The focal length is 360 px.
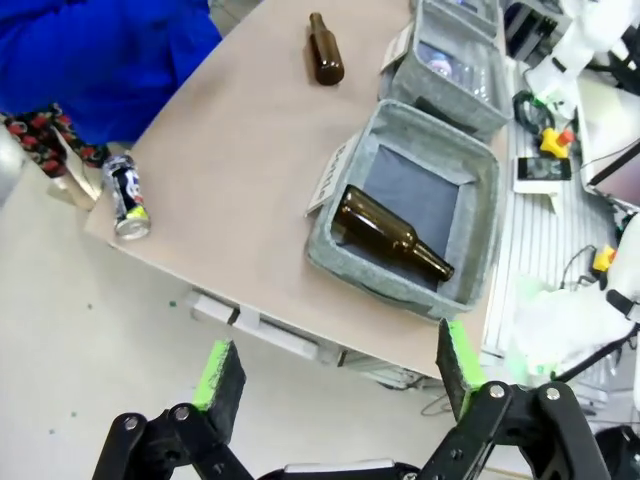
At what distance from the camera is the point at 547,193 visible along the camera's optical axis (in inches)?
29.39

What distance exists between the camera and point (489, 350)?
0.64 metres

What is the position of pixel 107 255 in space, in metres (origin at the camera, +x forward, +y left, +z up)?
(1.246, 0.830, -0.039)

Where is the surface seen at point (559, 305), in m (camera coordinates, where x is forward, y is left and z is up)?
(0.577, -0.453, -0.114)

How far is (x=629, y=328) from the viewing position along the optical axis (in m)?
0.43

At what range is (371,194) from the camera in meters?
0.54

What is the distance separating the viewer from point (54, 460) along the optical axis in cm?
92.0

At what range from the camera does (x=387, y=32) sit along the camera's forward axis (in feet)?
2.32

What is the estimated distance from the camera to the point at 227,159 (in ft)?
1.69

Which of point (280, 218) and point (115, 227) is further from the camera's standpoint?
point (280, 218)

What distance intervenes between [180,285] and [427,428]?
3.616 ft

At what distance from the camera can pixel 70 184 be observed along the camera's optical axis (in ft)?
3.97

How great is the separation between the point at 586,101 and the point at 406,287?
1.15 meters

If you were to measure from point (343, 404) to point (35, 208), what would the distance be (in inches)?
59.92

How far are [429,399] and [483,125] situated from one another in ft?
3.64

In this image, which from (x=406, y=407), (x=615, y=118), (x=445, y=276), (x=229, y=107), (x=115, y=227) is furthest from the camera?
(x=406, y=407)

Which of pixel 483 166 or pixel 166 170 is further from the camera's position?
pixel 483 166

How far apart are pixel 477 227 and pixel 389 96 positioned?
0.28 m

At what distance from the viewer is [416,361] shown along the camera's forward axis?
468 mm

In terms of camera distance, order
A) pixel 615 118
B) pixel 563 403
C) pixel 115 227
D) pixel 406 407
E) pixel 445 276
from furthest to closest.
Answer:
pixel 406 407, pixel 615 118, pixel 445 276, pixel 115 227, pixel 563 403

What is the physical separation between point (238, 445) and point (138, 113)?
3.585 feet

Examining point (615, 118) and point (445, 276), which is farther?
point (615, 118)

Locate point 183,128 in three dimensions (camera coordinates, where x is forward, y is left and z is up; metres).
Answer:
(0.519, 0.214, 0.183)
